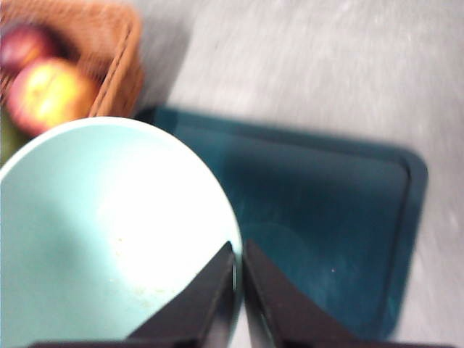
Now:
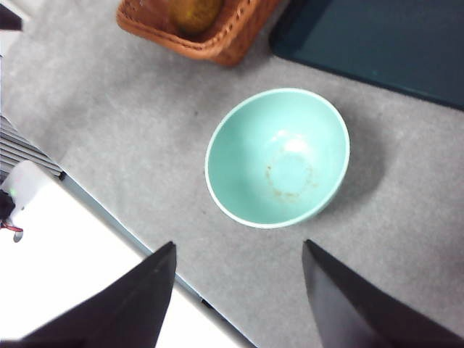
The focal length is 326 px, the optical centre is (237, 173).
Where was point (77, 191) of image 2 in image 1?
out of view
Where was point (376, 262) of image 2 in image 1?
out of view
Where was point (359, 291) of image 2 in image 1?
on the gripper
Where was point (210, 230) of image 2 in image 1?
out of view
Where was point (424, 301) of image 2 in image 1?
out of view
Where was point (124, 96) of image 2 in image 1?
out of view
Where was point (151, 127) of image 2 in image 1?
out of view
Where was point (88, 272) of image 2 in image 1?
out of view
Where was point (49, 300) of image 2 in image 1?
out of view
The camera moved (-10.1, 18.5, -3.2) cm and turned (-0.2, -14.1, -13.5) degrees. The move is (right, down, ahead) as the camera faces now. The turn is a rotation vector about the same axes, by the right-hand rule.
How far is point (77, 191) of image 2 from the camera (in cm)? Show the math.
In image 1: out of view, so can't triangulate
Estimated depth: about 42.3 cm
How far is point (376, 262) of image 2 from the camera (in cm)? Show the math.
In image 1: out of view, so can't triangulate
Estimated depth: about 25.6 cm
